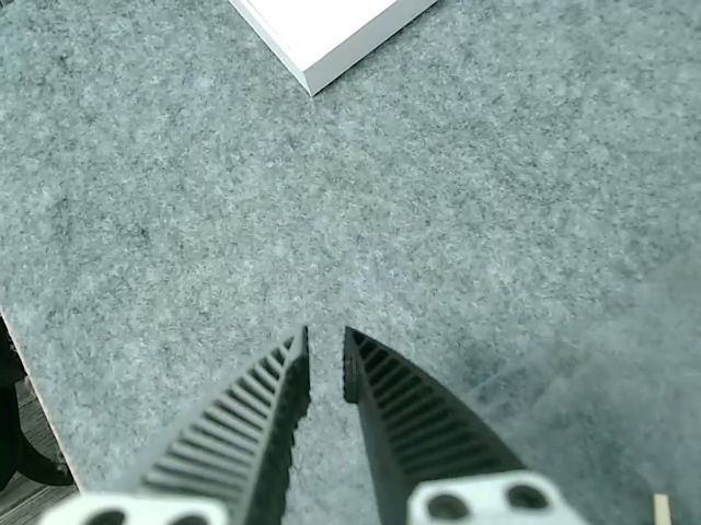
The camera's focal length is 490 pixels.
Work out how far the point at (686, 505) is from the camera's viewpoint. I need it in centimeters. 18.5 centimeters
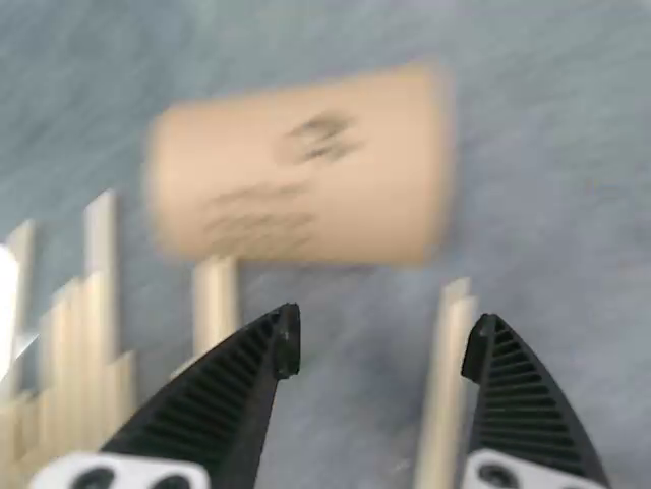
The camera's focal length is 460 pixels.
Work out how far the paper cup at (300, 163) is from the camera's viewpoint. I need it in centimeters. 14.2 centimeters
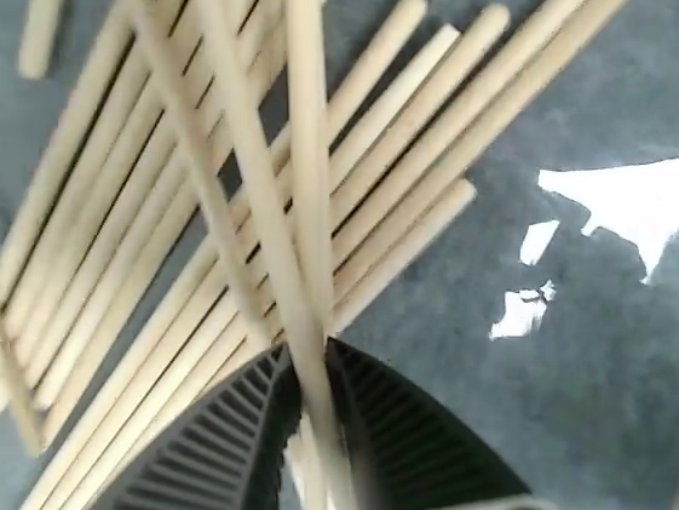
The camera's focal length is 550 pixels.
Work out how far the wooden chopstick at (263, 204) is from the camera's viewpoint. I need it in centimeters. 11.1 centimeters
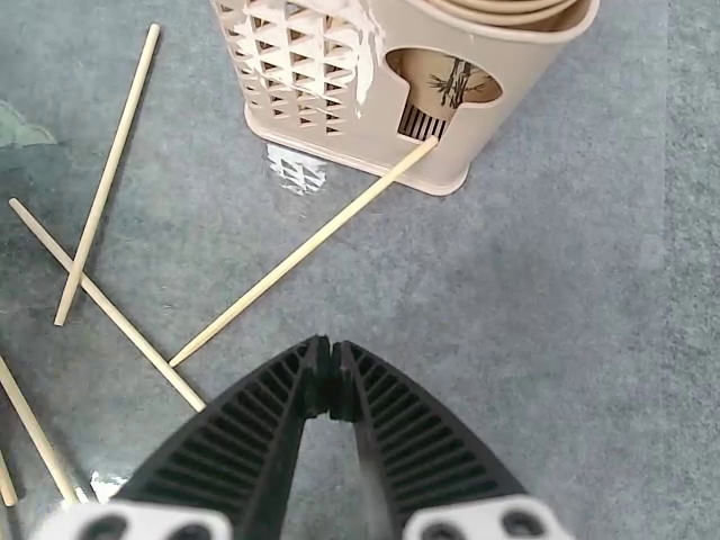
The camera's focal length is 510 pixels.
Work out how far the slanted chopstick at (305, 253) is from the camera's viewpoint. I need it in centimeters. 29.2 centimeters
